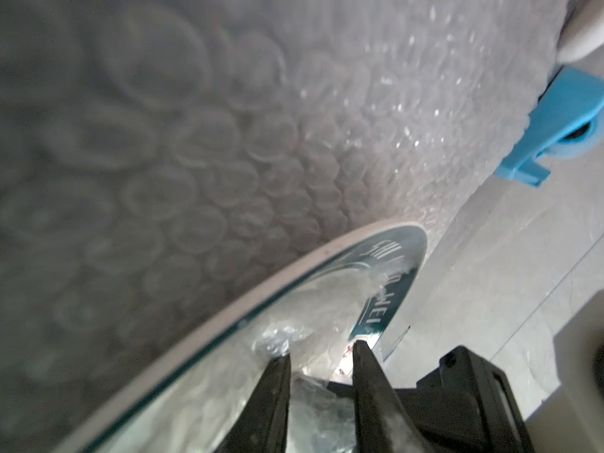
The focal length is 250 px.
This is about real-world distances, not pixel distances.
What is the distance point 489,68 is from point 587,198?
682 millimetres

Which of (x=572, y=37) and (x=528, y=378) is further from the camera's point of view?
(x=528, y=378)

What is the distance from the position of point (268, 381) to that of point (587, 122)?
33.0 centimetres

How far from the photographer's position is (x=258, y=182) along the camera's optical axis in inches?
2.07

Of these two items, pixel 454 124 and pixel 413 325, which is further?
pixel 413 325

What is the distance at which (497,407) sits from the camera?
10.0 cm

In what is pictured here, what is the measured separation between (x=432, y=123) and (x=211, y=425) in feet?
0.38

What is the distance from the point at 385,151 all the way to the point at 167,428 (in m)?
0.09

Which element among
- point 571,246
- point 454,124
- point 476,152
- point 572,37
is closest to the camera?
point 454,124

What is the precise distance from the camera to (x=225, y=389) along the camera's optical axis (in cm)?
8.0

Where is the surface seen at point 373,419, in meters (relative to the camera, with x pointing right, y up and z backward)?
(0.020, -0.049, -0.069)

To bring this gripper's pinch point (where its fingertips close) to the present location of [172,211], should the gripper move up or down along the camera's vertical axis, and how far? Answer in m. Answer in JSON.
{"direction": "up", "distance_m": 0.050}

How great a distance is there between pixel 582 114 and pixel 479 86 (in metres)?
0.22

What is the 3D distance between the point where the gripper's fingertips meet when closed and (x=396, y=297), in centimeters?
6.5

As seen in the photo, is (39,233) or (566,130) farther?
(566,130)

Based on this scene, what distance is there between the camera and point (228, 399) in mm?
83

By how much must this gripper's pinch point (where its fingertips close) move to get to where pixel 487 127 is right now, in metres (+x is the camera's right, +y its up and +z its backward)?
(0.083, 0.093, -0.020)

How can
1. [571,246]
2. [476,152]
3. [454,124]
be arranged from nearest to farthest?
[454,124], [476,152], [571,246]

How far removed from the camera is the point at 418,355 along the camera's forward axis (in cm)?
74.2

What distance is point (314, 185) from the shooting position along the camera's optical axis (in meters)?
0.06

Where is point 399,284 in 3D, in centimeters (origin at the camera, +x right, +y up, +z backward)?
(5.3, -2.9, -13.3)

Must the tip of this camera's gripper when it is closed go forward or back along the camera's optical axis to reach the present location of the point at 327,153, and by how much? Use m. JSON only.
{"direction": "back", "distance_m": 0.037}

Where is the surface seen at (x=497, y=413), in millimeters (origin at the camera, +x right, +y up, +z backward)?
(78, -70, -97)

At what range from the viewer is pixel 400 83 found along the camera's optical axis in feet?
0.21

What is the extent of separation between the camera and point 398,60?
59 millimetres

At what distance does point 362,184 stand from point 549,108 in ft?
0.90

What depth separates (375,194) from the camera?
8.2cm
